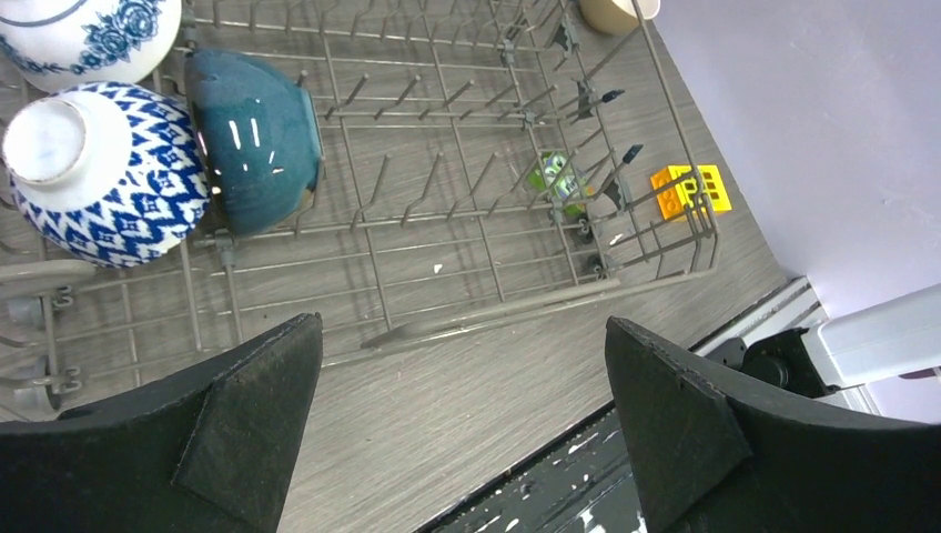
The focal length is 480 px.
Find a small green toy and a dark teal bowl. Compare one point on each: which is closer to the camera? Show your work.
Small green toy: at (559, 177), depth ≈ 49.6 cm
Dark teal bowl: at (256, 139), depth ≈ 27.5 cm
Compare the depths: 27.5 < 49.6
Closer to the camera: dark teal bowl
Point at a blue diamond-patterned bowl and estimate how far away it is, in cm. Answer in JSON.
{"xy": [111, 183], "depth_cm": 25.5}
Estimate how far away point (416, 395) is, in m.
0.408
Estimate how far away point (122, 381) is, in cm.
32.2
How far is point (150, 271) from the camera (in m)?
0.347
